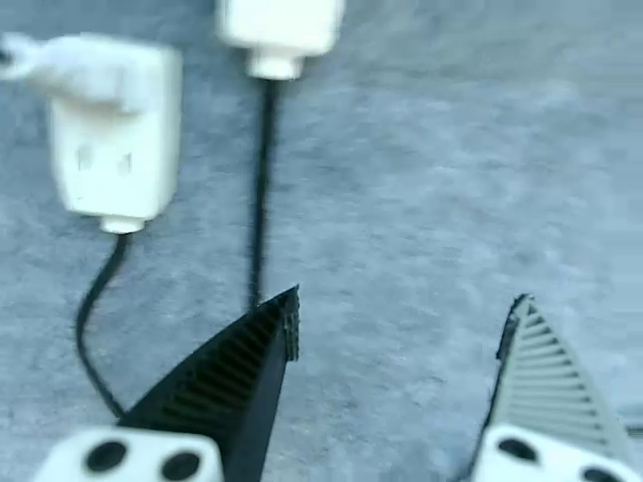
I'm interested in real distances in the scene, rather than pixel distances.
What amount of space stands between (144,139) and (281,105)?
40 mm

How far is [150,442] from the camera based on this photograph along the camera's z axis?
7.4cm

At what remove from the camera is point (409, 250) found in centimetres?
15.7

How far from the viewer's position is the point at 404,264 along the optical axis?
6.29 inches

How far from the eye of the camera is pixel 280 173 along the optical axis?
0.474 ft

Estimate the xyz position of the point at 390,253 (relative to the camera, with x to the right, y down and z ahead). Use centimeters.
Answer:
(2.4, 0.4, 15.8)

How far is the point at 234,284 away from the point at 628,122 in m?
0.137

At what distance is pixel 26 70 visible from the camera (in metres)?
0.083

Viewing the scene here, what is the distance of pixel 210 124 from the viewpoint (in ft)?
0.454

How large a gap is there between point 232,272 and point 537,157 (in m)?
0.108

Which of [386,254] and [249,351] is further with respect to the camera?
[386,254]

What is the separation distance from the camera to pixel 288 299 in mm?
126

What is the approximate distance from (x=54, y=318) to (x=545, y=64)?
0.187 m

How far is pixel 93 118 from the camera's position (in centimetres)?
11.7

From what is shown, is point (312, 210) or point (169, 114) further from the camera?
point (312, 210)

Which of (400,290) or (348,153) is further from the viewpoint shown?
(400,290)

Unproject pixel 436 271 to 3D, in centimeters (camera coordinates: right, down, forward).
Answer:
(4.1, 1.0, 16.1)
